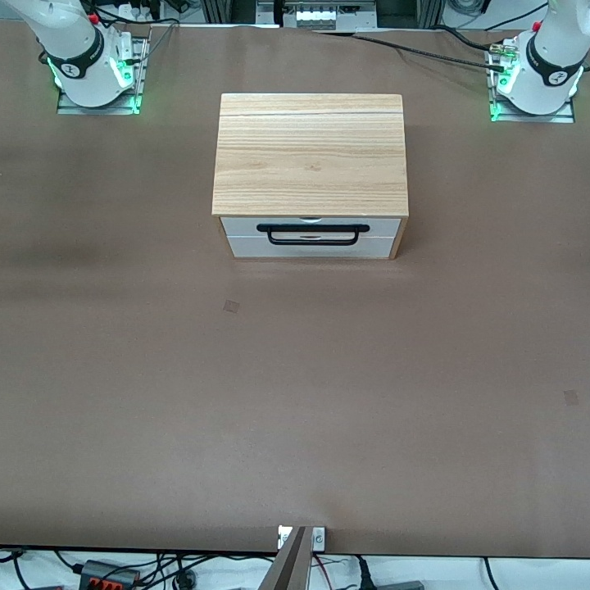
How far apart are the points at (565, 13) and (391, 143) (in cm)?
41.7
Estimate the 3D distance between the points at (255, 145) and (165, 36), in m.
0.574
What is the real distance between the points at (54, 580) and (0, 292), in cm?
57.4
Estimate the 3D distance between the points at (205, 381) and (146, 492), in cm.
22.9
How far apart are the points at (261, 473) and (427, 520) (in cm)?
31.6
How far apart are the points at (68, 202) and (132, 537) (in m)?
0.714
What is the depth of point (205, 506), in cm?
98.4
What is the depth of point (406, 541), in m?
0.964
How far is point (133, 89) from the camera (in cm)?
128.8
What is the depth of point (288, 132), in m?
0.992
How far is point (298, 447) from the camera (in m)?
1.020
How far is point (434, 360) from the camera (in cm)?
107.3
